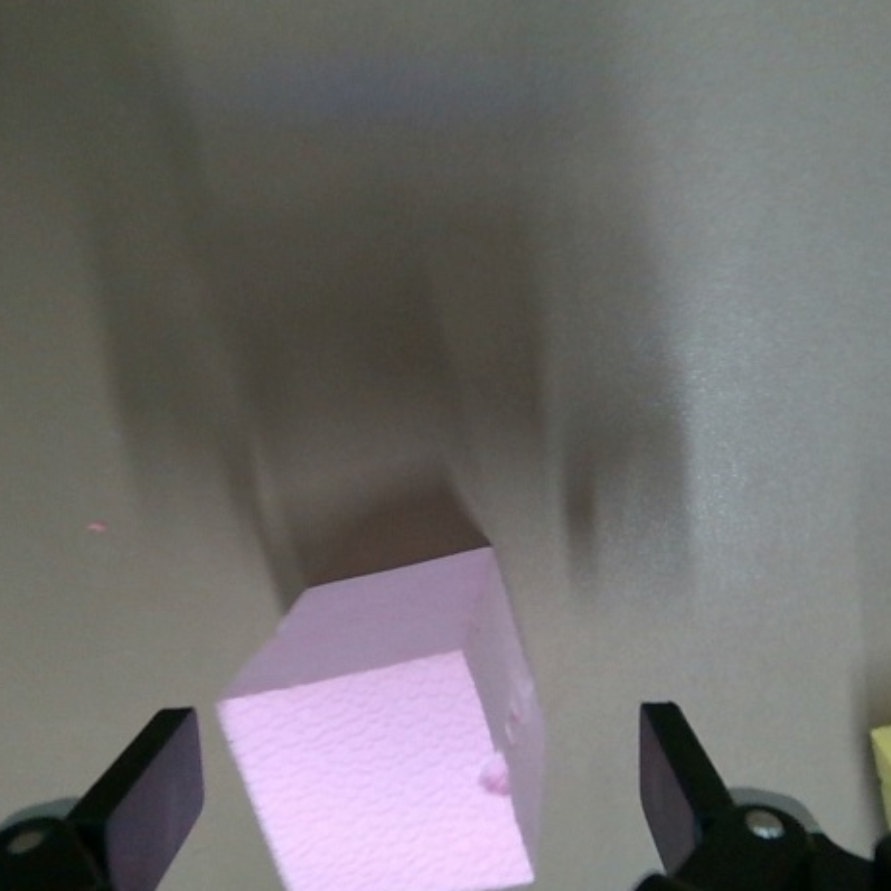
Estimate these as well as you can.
side-to-side offset of the pink block located at (382, 728) from fingertips
I need it in cm.
left: 0.8 cm
i need the depth for the pink block located at (382, 728)
A) 15.5 cm
B) 31.2 cm
A
